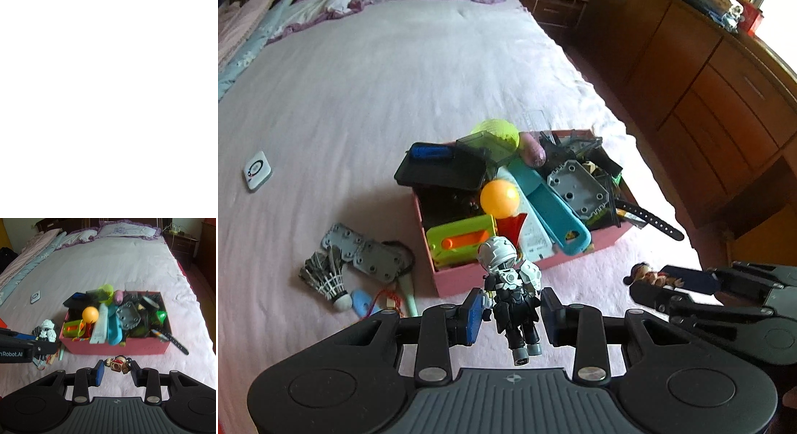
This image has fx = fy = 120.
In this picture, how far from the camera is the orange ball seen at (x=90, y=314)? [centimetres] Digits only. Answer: 28
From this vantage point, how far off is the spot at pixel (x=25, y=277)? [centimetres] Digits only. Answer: 90
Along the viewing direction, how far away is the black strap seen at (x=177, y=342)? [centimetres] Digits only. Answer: 21
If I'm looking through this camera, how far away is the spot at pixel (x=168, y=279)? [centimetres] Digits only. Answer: 53
